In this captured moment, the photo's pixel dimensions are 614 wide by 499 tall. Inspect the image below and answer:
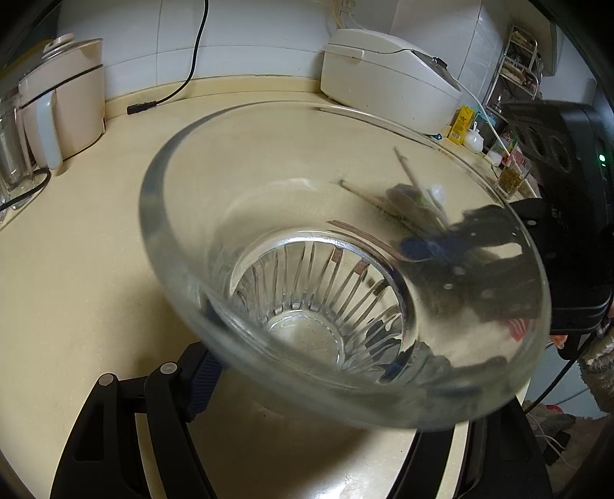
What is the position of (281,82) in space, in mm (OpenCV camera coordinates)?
(-49, -450, 473)

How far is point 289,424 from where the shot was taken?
0.312ft

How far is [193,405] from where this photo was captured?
6.4 centimetres

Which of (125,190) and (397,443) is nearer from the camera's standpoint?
(397,443)

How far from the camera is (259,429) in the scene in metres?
0.092

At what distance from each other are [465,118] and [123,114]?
0.876m

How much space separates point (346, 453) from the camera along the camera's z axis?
3.43 inches

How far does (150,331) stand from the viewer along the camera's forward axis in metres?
0.110

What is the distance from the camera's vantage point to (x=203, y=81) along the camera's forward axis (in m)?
0.372

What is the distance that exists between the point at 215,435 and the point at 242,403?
0.023 meters

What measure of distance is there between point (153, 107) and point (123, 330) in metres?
0.471

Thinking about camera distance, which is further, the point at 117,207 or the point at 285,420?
the point at 117,207

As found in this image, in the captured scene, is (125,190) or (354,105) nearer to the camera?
(125,190)

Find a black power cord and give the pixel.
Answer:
[142, 108]

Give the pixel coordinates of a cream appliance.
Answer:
(65,100)

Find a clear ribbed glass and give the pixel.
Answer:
(315, 292)

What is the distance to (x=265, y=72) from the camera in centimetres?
43.7

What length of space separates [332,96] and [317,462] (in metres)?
0.622

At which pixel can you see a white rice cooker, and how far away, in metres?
[388, 88], 0.341 metres

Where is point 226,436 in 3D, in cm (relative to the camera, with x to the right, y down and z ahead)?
(-3.6, 8.5, 8.6)

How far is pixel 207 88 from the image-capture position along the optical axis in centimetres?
39.0
